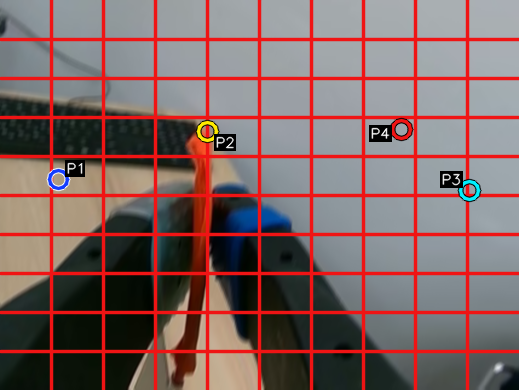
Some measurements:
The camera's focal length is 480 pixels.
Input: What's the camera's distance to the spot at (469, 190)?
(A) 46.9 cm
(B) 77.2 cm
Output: B
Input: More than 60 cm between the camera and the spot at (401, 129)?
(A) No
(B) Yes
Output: B
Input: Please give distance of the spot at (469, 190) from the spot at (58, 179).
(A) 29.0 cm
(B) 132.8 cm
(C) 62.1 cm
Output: C
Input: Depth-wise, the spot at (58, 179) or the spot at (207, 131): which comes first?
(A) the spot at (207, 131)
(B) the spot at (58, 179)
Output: B
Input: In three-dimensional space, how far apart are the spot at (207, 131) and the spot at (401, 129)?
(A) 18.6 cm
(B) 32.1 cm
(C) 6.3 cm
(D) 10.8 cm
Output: B
